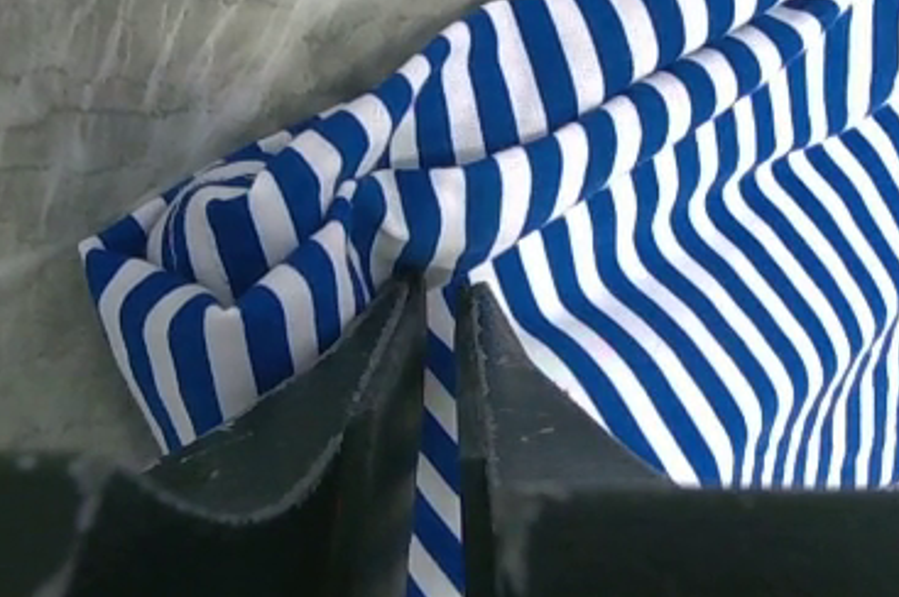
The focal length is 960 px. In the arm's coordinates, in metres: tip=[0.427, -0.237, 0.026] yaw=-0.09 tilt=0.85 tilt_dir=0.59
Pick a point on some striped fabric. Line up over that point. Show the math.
Striped fabric: at (684, 150)
Where the gripper would land: (438, 301)
Error right in the image ≈ 0.054 m
Error up in the image ≈ 0.014 m
Image right, in the arm's axes = (cos(yaw), sin(yaw)) = (cos(-0.09), sin(-0.09)) = (0.996, -0.090)
Image up, in the arm's axes = (-sin(yaw), cos(yaw)) = (0.090, 0.996)
Move = error right * image right + error up * image up = 0.054 * (0.996, -0.090) + 0.014 * (0.090, 0.996) = (0.055, 0.009) m
Goal = tip + move = (0.427, -0.237) + (0.055, 0.009) = (0.482, -0.228) m
Distance to move = sqrt(0.055^2 + 0.009^2) = 0.056 m
Lined up already (within 0.02 m)? 0.056 >= 0.02, so no
